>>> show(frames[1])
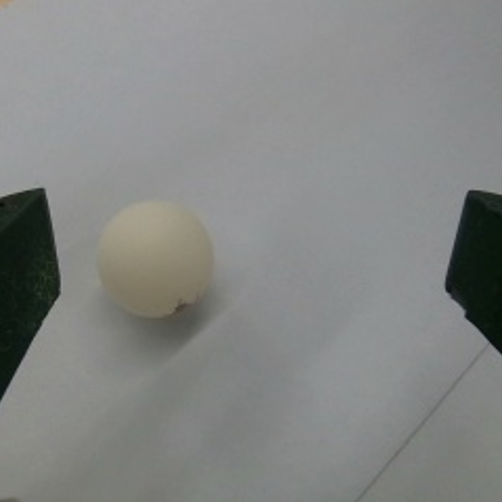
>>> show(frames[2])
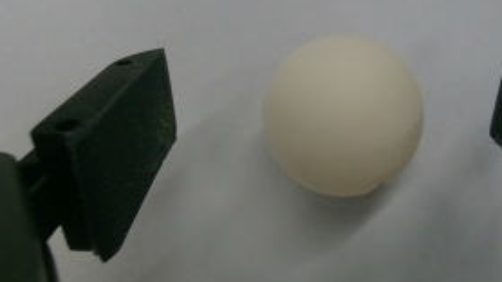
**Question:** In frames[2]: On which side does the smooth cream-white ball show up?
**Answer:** Right.

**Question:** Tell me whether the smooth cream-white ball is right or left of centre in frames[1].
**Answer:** Left.

